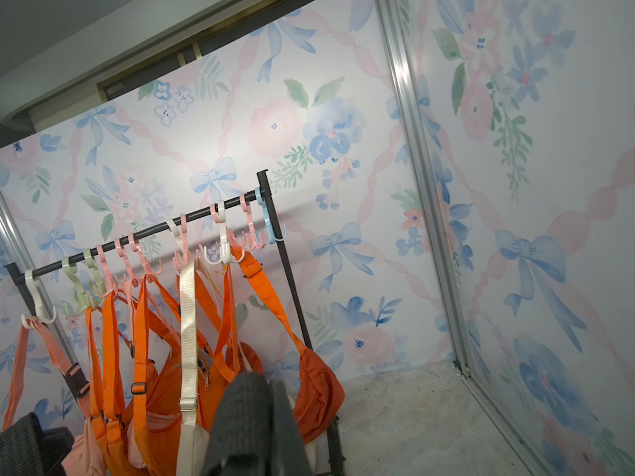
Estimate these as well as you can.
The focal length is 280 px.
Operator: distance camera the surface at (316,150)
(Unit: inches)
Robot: 29.2 in
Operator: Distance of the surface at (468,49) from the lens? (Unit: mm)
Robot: 458 mm
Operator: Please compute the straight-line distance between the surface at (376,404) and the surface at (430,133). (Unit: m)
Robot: 0.632 m
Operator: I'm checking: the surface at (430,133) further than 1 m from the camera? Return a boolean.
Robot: false
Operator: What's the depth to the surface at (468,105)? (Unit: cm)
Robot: 50.3 cm
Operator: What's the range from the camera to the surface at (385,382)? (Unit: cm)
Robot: 81.0 cm
